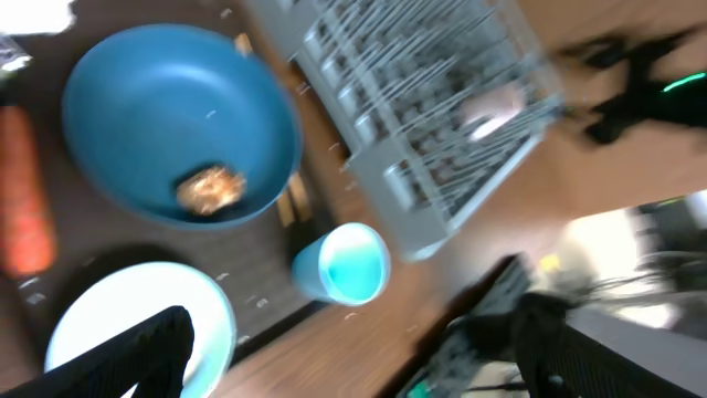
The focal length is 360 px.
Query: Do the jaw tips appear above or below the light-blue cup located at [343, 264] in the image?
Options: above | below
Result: below
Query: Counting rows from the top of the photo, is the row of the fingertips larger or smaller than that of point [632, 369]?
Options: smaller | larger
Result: smaller
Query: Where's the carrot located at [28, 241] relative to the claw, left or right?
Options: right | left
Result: left
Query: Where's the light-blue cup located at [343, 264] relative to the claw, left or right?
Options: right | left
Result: left
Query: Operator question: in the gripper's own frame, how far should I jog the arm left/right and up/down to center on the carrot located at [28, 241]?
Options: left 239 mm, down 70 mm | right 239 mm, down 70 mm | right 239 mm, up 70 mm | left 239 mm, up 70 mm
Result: left 239 mm, down 70 mm
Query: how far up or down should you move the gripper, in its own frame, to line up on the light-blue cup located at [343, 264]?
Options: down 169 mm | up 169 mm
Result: down 169 mm
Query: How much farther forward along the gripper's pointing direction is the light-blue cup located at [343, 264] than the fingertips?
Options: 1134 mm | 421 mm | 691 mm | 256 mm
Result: 256 mm
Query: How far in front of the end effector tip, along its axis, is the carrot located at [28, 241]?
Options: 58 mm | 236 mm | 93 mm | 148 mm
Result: 148 mm
